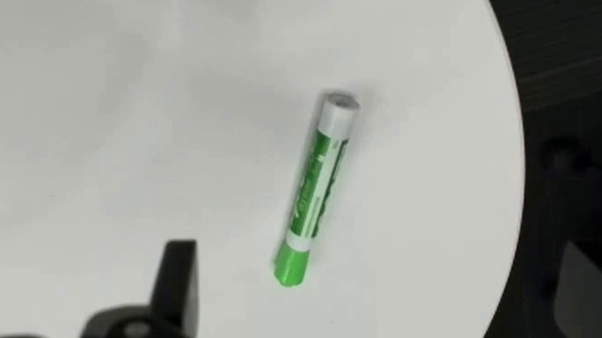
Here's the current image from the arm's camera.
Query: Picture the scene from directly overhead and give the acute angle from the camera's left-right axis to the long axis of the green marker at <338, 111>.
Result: Around 73°
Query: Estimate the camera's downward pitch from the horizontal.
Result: Around 60°
